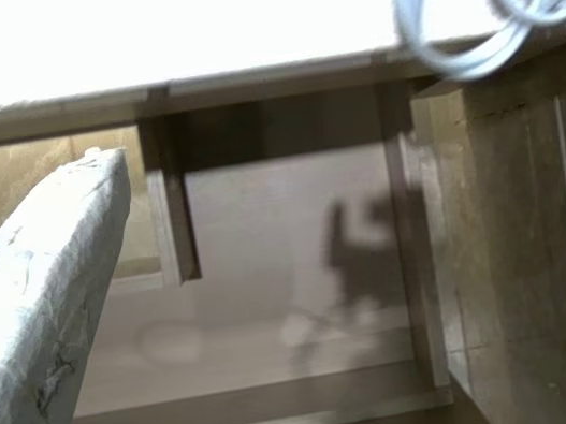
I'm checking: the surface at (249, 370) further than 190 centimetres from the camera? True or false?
False
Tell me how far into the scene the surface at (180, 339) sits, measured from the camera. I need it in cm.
85.8 centimetres
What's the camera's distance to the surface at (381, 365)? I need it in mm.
862 millimetres
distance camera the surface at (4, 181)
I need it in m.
1.067 metres
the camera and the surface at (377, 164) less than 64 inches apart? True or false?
True
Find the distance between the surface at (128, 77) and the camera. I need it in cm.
27.7 centimetres
